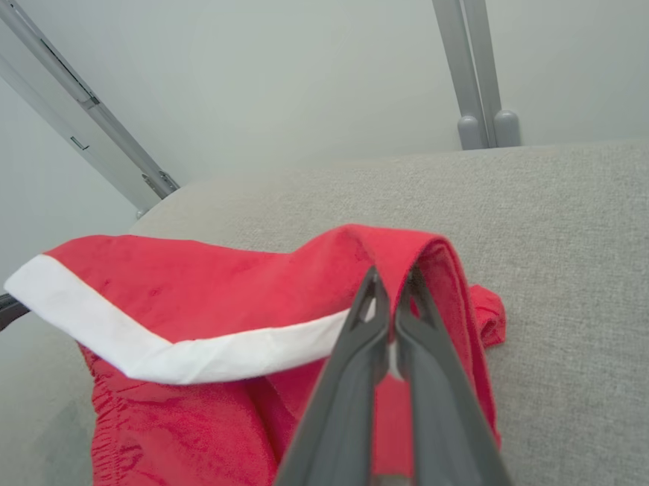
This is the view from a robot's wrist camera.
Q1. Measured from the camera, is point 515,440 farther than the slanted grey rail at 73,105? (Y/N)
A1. N.

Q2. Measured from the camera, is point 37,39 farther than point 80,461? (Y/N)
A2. Y.

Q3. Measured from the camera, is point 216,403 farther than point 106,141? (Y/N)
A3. N.

